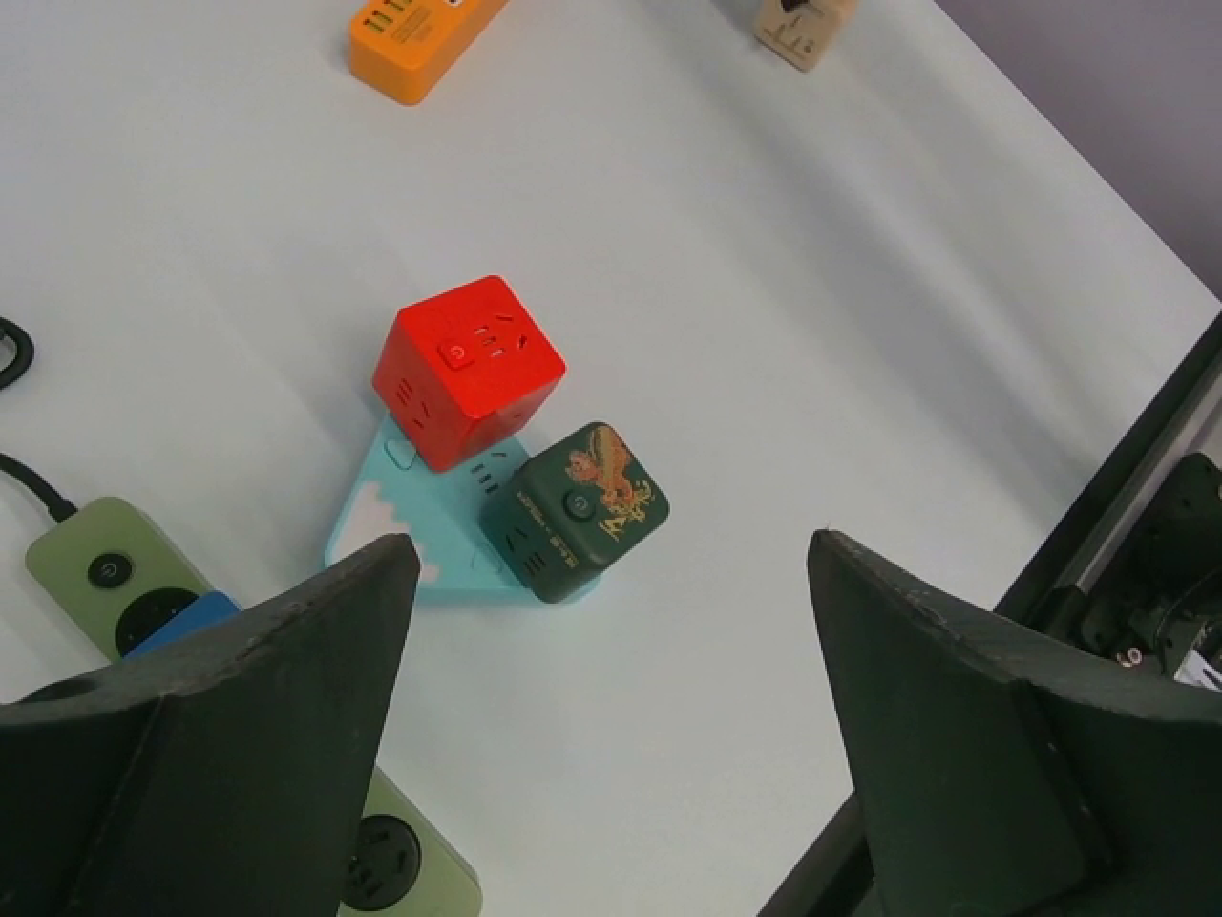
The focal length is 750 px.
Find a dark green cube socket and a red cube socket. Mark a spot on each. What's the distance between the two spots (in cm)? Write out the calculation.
Dark green cube socket: pixel (583, 501), depth ~ 31.9 cm
Red cube socket: pixel (468, 367), depth ~ 32.5 cm
Gap in the image plane ~ 7.7 cm
Depth gap = 32.5 - 31.9 = 0.6 cm
Distance = sqrt(gap in the image plane**2 + depth gap**2) = sqrt(7.7**2 + 0.6**2) = 7.7 cm
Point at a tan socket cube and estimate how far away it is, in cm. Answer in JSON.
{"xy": [799, 33], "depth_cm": 55.4}
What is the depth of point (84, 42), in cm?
42.4
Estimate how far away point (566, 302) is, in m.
0.46
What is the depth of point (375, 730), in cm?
12.7
